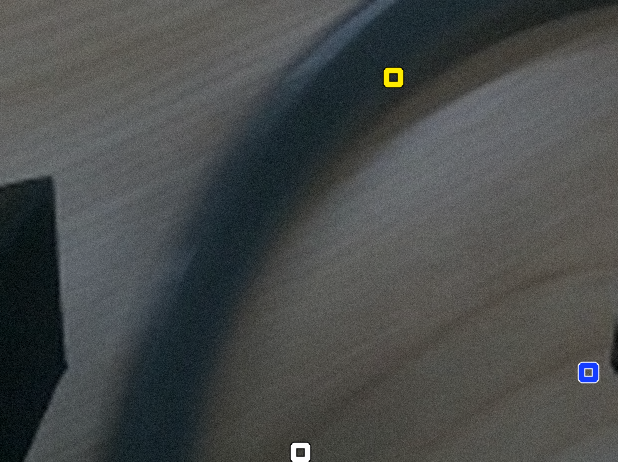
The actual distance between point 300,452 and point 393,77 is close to 7.1 centimeters.
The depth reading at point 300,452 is 13.8 centimeters.
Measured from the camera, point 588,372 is 14.9 centimeters away.
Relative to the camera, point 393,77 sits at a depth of 16.3 centimeters.
